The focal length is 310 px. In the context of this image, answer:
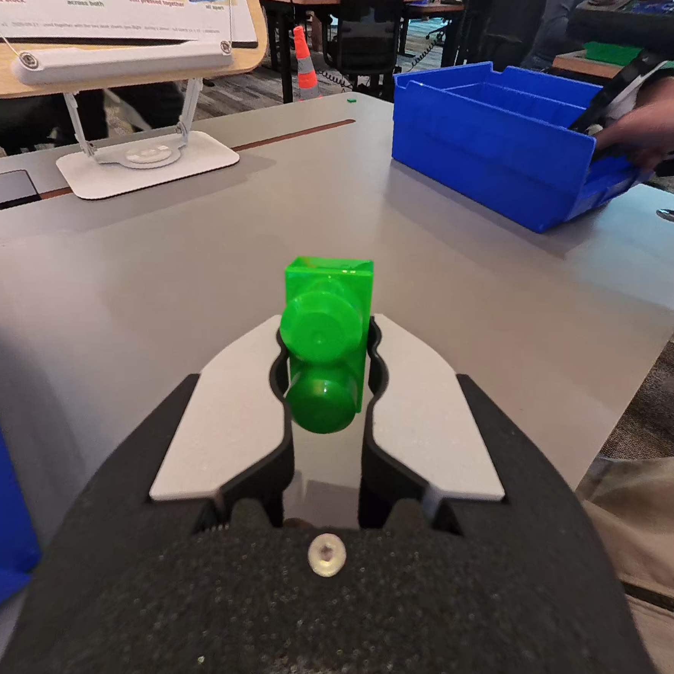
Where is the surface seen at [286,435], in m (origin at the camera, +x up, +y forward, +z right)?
(-0.024, 0.073, -0.012)

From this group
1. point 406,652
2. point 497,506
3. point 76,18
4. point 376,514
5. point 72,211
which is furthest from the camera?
point 72,211

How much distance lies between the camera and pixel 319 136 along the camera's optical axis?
1.833ft

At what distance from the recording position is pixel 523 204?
0.366m

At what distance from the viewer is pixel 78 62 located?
284mm

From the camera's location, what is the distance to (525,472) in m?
0.066

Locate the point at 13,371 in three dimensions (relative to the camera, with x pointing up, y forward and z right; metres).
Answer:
(-0.026, 0.220, -0.238)

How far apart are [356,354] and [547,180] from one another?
0.351m

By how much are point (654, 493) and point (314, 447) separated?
0.232m

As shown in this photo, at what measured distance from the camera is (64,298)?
27.1cm

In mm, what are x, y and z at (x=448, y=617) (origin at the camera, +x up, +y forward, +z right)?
(-39, 42, 15)

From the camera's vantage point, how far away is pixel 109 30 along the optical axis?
1.006 feet

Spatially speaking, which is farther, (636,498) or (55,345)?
(55,345)

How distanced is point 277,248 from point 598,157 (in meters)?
0.388

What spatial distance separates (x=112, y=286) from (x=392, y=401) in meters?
0.307

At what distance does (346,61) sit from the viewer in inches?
92.87

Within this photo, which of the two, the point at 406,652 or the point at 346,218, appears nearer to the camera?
the point at 406,652

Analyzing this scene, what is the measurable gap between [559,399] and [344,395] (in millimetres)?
201

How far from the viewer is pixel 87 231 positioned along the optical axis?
33.8 cm

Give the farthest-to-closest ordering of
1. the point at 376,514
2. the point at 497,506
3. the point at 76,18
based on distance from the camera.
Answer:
the point at 76,18, the point at 376,514, the point at 497,506

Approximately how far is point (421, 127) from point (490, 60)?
81.72 inches

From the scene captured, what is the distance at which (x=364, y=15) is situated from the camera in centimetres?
217.9

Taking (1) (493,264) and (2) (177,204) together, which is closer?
(1) (493,264)
